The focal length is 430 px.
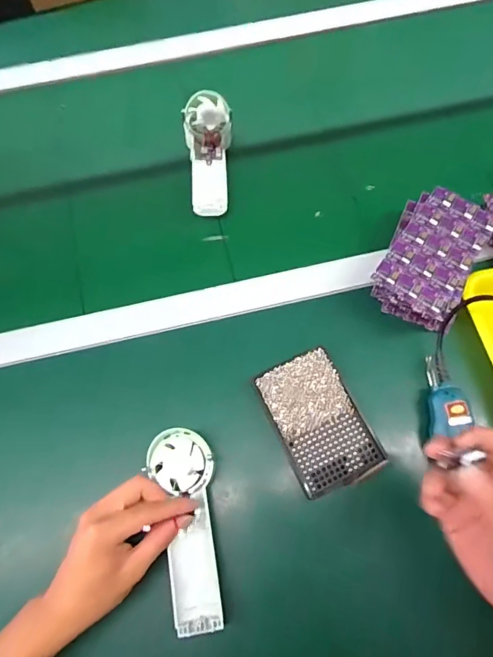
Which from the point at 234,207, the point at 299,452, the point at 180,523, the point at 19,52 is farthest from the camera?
the point at 19,52

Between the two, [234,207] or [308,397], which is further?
[234,207]

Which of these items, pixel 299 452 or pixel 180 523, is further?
pixel 299 452

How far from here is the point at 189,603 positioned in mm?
383

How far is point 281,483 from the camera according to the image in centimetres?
46.2

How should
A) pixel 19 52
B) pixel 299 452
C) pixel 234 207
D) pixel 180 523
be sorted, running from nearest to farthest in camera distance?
pixel 180 523
pixel 299 452
pixel 234 207
pixel 19 52

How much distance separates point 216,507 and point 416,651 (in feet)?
0.72

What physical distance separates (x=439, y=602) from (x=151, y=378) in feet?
1.19

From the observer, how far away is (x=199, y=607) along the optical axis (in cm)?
38.2

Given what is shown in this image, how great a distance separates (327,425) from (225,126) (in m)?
0.41

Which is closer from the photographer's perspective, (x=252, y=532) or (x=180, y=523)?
(x=180, y=523)

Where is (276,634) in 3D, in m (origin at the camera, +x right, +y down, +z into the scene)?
(0.029, 0.288, 0.400)

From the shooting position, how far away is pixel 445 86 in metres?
0.84

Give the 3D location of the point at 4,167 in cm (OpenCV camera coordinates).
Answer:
(-33.9, -22.5, 59.6)

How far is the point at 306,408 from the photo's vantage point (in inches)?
17.58

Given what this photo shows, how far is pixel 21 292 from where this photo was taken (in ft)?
2.36

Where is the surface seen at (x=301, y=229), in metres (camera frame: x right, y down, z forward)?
(0.071, -0.128, 0.547)

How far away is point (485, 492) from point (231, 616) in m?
0.27

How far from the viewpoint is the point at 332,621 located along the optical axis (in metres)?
0.40

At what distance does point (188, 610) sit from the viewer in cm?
38.1

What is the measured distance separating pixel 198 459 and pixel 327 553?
16.4cm

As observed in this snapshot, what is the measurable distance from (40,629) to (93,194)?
46.5cm

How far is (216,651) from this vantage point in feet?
1.27
